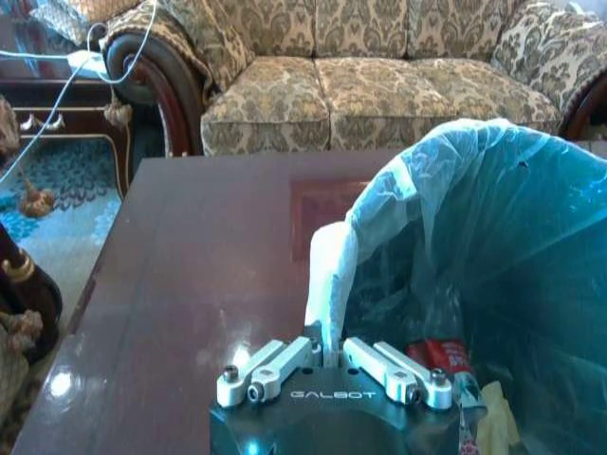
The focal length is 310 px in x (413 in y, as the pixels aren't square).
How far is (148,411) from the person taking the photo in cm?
41.8

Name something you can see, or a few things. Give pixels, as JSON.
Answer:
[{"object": "red-labelled bottle", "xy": [441, 355]}]

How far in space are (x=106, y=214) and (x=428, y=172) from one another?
1.593 metres

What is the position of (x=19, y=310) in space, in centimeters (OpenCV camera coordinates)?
(-90.6, 18.4, 95.3)

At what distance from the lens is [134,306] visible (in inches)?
21.61

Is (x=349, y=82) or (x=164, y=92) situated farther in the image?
(x=349, y=82)

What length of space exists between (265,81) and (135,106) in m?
0.527

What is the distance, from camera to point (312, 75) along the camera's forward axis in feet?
4.822

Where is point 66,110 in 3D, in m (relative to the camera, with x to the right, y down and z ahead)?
(-0.973, -0.366, 1.222)

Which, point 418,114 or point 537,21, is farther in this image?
point 537,21

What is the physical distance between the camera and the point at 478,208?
0.904 feet

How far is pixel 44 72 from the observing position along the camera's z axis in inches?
47.81

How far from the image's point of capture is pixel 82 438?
1.300 ft

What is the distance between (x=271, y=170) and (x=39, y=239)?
3.956ft

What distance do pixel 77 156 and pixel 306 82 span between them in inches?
52.38

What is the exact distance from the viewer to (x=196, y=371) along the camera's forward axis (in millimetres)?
460

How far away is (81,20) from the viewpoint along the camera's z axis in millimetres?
1277

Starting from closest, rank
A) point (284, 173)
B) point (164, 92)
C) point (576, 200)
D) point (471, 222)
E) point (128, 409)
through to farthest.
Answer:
point (576, 200) → point (471, 222) → point (128, 409) → point (284, 173) → point (164, 92)
